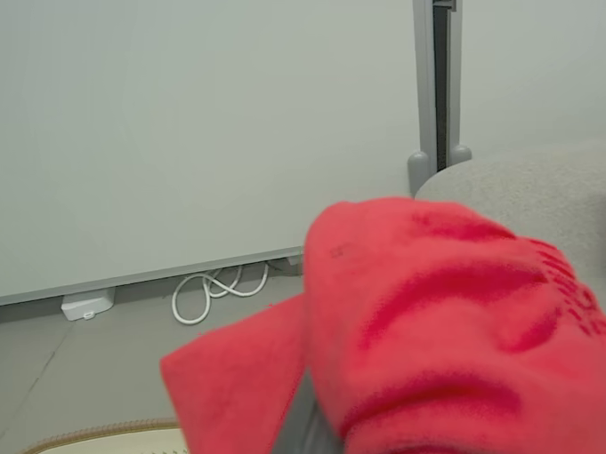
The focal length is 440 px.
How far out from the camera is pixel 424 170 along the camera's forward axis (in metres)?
0.795

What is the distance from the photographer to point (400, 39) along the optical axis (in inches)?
27.00

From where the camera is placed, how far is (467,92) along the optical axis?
28.57 inches

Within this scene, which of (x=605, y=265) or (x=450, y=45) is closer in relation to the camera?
(x=605, y=265)

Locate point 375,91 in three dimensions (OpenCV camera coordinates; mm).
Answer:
(121, -227, 729)

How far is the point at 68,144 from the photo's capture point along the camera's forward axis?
0.787 meters

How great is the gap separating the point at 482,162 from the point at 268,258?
0.529 meters

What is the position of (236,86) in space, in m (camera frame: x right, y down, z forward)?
(-0.103, -0.223, 0.732)

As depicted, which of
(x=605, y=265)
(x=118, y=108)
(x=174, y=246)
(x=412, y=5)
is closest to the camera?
(x=605, y=265)

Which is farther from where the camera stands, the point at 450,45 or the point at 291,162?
the point at 291,162

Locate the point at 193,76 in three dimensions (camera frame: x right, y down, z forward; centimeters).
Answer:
(-16.6, -23.2, 72.6)

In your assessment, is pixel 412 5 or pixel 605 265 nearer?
pixel 605 265

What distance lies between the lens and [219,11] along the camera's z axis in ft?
2.219

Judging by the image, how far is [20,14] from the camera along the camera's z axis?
2.249ft

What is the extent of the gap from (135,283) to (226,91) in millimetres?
521

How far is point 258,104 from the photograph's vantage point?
745 millimetres

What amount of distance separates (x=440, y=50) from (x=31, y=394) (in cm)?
91.5

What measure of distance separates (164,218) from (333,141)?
13.56 inches

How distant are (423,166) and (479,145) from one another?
0.112 meters

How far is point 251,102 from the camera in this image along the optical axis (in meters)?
0.744

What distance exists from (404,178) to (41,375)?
2.480 ft

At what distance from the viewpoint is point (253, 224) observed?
868mm

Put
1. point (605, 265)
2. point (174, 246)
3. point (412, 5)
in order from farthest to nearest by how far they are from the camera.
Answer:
point (174, 246) → point (412, 5) → point (605, 265)
